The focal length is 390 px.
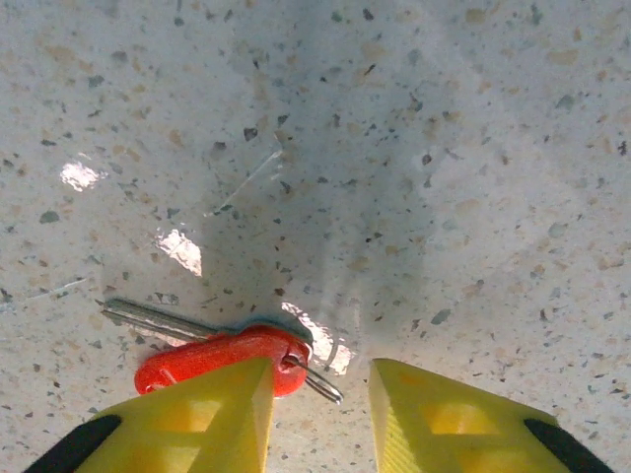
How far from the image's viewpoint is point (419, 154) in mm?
79

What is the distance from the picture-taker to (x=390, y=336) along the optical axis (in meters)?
0.100

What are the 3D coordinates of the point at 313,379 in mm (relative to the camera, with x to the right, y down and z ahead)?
(-1, 40, 106)

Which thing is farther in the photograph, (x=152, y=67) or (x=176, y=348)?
(x=176, y=348)

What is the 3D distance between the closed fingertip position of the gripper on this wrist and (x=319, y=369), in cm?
1.2

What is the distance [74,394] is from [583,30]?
0.488ft

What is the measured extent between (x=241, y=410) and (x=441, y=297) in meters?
0.054

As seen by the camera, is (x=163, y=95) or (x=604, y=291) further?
(x=604, y=291)

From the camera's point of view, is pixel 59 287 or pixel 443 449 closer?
pixel 443 449

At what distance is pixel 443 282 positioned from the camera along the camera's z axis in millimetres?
93

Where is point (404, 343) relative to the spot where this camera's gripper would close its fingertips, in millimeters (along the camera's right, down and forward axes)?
(22, -6, 8)

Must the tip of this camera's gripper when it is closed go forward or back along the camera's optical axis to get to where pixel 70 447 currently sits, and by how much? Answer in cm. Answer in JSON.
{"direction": "back", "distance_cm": 3.7}

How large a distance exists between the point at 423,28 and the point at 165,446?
83 millimetres

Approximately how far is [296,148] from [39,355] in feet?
0.292

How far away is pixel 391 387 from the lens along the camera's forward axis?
7.4cm

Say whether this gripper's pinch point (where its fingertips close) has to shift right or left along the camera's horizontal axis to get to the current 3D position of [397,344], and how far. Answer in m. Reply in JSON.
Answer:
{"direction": "right", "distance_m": 0.020}

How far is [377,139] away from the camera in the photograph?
7.8cm

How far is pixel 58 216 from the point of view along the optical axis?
0.084 m

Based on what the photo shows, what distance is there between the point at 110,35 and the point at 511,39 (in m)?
0.073

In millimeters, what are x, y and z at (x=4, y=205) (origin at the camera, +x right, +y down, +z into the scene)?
(-68, -7, 83)

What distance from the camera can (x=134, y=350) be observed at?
0.332 ft

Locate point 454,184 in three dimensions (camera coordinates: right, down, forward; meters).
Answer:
(0.030, -0.011, 0.082)

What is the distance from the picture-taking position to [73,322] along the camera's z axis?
0.097m

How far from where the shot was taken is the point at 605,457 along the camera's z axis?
122 mm

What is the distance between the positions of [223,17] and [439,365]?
0.097 meters
